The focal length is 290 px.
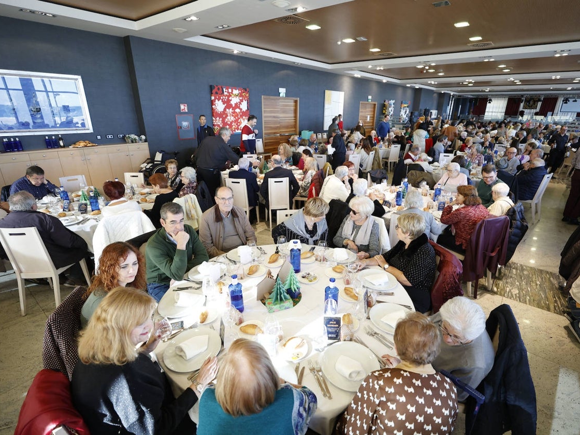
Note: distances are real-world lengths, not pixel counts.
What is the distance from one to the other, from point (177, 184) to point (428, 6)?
486 cm

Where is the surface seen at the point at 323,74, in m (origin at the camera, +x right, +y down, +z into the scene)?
(1.34, -5.76, 11.49)

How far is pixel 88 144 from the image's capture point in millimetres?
5977

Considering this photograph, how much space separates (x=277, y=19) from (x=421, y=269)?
525 cm

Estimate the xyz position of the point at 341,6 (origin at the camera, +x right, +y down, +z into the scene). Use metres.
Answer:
(0.83, -3.38, 4.59)

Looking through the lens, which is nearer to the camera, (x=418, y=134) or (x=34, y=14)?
(x=34, y=14)

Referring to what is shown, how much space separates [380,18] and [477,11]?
1533 millimetres

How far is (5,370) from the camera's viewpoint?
243cm

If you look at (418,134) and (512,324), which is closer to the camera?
(512,324)

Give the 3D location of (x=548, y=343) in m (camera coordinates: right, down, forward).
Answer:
(2.46, 1.19, 2.74)

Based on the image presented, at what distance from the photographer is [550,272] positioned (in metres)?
3.91

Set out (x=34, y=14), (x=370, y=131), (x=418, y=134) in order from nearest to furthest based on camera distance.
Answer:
(x=34, y=14) < (x=418, y=134) < (x=370, y=131)

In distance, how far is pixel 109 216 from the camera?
2870mm

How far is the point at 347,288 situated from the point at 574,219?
6352 millimetres

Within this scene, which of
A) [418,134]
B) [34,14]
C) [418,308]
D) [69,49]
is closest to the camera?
[418,308]

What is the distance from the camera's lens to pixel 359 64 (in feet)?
32.8

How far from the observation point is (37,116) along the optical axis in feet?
18.0

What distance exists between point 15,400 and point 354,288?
2735 mm

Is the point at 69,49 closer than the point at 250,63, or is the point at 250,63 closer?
the point at 69,49

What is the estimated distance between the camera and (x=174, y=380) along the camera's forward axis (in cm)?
140

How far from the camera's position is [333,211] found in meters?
3.47

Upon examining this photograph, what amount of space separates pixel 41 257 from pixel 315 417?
10.4 feet

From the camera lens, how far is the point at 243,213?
126 inches
